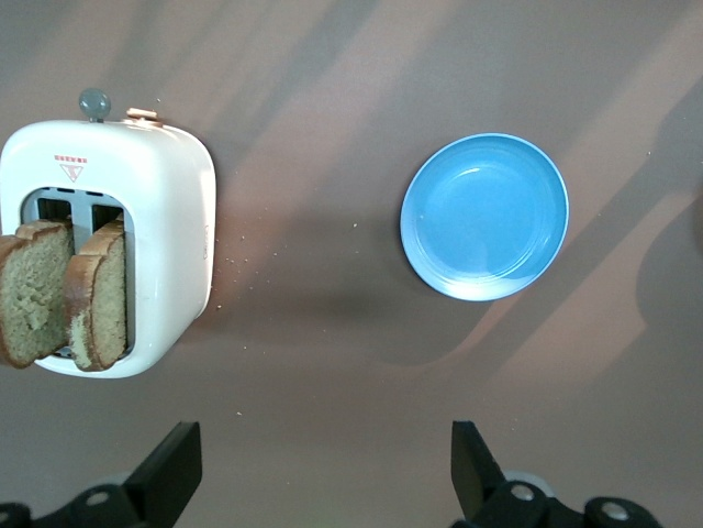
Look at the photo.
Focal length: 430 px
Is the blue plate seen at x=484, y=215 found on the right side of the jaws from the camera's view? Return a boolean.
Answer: True
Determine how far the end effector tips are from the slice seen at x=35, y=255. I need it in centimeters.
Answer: 28.6 cm.
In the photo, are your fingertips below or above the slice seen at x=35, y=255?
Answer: Below.
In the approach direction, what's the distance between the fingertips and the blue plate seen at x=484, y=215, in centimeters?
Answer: 36.2 cm.
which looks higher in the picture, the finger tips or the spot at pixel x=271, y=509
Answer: The finger tips.
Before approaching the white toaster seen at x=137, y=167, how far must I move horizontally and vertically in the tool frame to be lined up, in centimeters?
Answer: Left: 16.0 cm, then up: 12.6 cm.
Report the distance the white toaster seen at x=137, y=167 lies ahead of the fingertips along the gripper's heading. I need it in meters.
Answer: 0.179 m.
